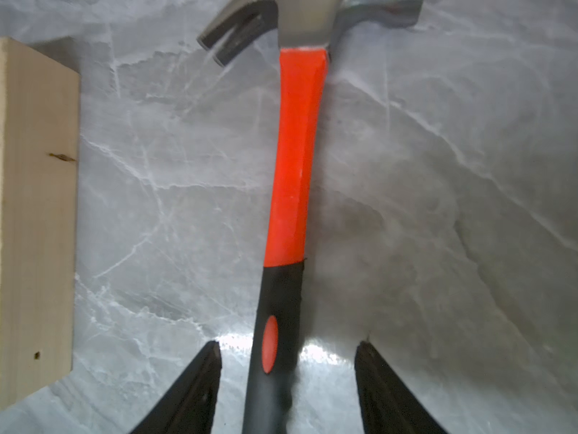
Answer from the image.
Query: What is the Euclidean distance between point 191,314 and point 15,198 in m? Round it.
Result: 0.12 m.
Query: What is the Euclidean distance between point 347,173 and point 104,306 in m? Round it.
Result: 0.18 m.
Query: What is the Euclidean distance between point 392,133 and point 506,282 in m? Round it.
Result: 0.08 m.
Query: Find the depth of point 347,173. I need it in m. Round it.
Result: 0.13 m.
